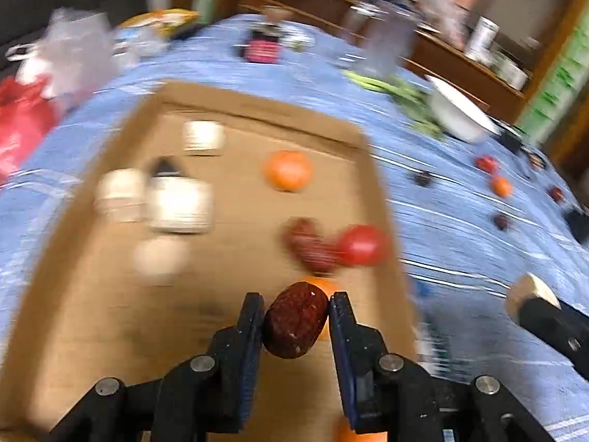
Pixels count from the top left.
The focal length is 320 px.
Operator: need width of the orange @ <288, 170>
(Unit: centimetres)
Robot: ~3.9 cm
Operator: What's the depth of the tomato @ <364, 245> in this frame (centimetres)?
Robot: ~21.3 cm
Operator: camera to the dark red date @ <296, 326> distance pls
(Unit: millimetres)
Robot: ~112 mm
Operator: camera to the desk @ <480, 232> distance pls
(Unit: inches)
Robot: ~12.6 in
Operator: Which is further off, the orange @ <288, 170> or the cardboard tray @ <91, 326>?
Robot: The orange
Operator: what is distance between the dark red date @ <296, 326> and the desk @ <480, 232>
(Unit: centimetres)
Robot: ~29.5 cm
